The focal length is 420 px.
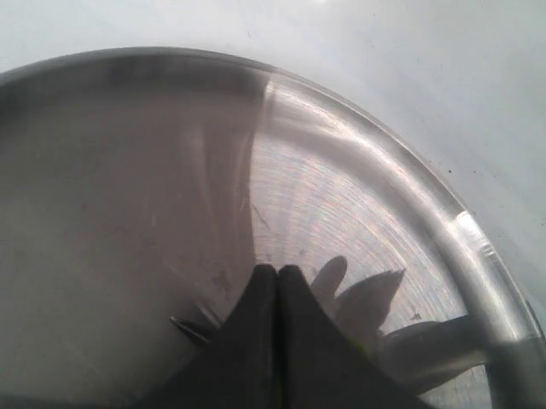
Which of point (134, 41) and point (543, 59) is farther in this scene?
point (543, 59)

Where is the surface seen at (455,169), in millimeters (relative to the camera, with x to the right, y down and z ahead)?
(99, -9, 229)

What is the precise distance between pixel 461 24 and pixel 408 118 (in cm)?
14.0

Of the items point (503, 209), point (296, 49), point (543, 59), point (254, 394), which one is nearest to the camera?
point (254, 394)

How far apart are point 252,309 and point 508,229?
0.636ft

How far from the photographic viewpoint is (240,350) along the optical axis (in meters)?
0.076

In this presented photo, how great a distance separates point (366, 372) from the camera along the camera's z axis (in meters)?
0.068

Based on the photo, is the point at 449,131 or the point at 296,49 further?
the point at 449,131

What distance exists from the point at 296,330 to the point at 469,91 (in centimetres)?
24.6

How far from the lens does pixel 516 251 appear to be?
22.6 centimetres

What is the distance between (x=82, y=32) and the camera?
145mm

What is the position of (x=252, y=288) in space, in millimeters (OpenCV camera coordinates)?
(-5, 25, 100)

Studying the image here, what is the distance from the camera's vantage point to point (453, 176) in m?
0.225

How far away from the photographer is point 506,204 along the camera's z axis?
0.240 metres

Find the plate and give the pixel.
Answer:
[409,213]

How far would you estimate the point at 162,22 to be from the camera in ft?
0.544

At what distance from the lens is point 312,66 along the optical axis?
0.202m

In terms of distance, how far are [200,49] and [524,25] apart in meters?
0.346
